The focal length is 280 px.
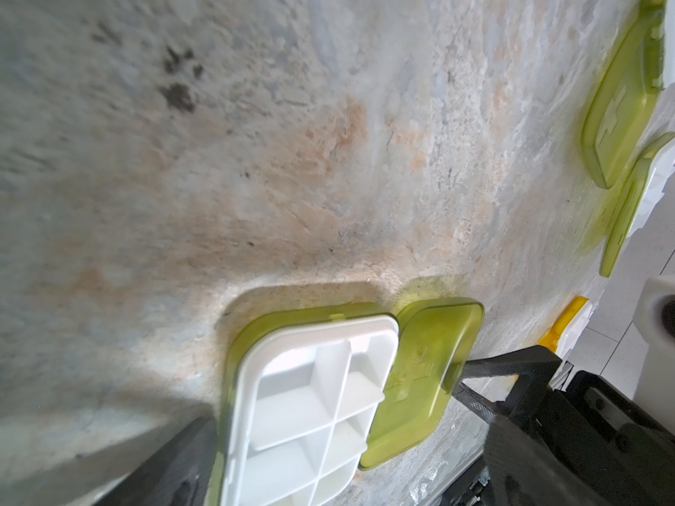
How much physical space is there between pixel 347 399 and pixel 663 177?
39.1 cm

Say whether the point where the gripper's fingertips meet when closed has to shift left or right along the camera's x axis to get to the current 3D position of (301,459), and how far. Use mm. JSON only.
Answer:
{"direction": "left", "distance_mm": 18}

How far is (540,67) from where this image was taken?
0.408ft

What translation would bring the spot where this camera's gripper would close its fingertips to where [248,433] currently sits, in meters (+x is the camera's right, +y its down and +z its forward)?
(-0.033, 0.000, -0.003)

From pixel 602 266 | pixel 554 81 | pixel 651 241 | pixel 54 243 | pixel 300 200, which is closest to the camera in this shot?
pixel 54 243

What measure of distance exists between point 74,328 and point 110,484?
0.05 m

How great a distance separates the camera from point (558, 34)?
0.12m

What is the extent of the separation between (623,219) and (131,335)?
39.3cm

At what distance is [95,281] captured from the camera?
6.3 cm

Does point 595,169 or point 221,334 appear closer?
point 221,334

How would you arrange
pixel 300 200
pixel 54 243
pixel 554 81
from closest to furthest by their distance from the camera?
pixel 54 243 → pixel 300 200 → pixel 554 81

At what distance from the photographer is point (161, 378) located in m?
0.08

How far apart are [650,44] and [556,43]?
0.10 meters

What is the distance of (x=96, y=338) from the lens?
67 millimetres

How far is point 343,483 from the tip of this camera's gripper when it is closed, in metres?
0.06

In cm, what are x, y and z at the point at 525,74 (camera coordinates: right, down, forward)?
(8.0, -7.1, 12.0)

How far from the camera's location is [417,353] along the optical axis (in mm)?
145

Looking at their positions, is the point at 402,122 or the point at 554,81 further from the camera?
the point at 554,81

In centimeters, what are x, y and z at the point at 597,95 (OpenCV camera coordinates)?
(15.3, -8.7, 16.3)

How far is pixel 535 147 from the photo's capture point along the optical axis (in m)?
0.15

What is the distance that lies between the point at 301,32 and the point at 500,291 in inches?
7.45

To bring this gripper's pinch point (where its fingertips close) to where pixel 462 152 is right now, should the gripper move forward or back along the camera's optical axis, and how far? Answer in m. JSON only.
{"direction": "forward", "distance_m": 0.023}

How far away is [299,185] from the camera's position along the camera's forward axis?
0.08 m

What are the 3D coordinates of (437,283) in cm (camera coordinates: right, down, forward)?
(5.1, 1.5, 14.2)

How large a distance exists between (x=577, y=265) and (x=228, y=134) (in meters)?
0.35

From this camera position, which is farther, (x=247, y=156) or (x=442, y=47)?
(x=442, y=47)

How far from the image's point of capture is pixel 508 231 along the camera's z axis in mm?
165
